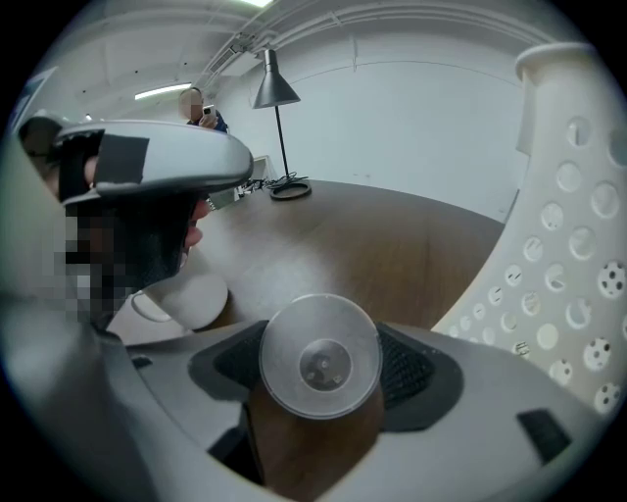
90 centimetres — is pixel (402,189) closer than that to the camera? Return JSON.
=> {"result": false}
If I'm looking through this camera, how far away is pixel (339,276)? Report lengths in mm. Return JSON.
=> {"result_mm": 203}
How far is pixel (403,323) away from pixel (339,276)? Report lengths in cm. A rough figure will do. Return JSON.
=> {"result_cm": 10}
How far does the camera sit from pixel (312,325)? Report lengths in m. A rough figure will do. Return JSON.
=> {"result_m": 0.09}
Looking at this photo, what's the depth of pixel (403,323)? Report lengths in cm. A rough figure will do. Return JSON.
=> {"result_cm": 14}
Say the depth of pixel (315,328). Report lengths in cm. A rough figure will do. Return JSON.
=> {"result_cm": 9}
